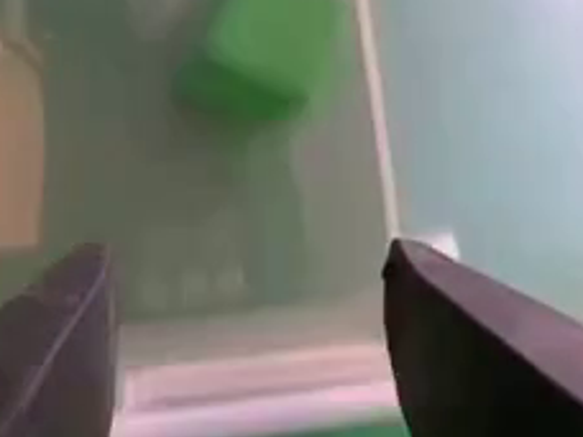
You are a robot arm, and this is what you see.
1. What's the z-distance of the green block at (262, 34) from the camera?
0.186 meters
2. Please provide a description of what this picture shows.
This is a very blurry close-up in which two dark gripper fingers extend from the lower corners toward a greyish-green surface, with a bright green block-like object near the top, a tan shape at the left edge and a pale blue-green area on the right.
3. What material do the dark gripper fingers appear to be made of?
They appear to be made of plastic or rubber, although the blur makes this uncertain.
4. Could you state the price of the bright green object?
The photo cannot show its price.
